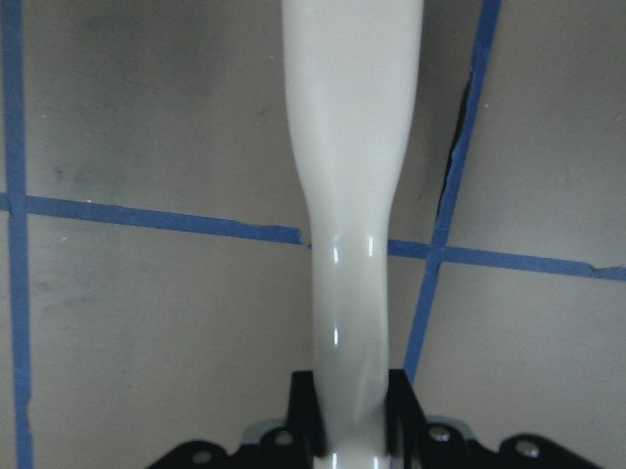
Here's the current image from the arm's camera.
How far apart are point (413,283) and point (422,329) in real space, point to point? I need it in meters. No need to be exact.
0.03m
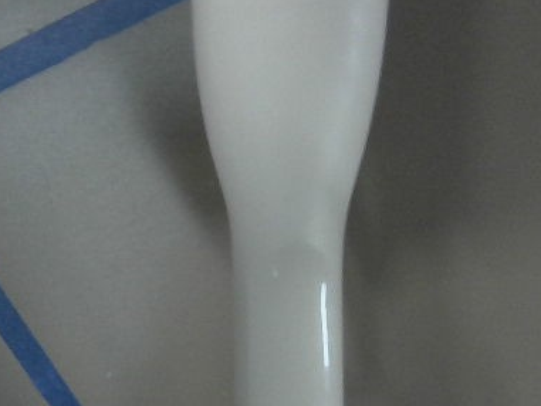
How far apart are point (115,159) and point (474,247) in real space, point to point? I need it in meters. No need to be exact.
0.12m
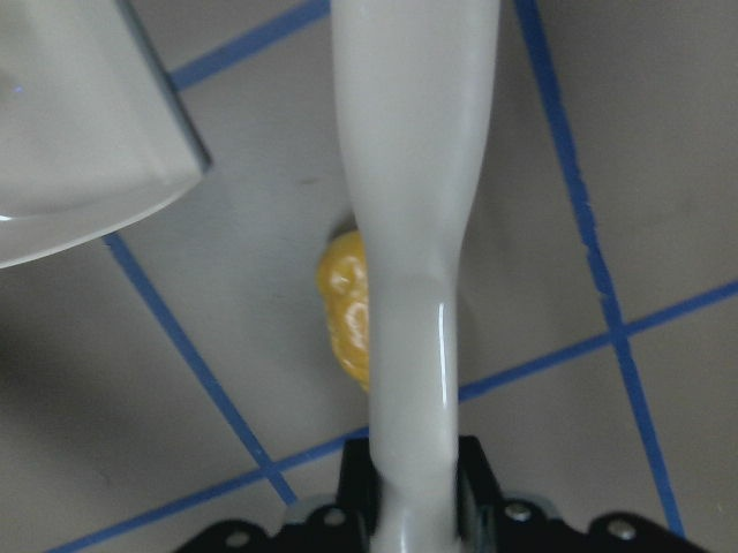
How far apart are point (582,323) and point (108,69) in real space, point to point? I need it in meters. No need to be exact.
0.29m
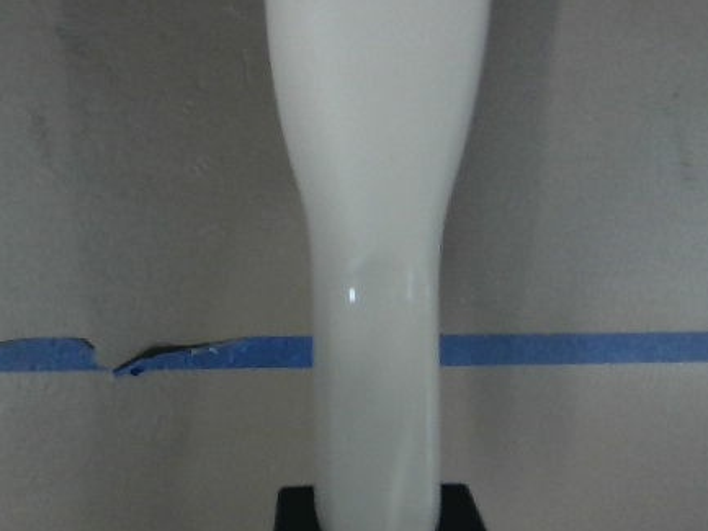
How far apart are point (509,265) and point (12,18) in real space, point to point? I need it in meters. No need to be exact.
0.14m
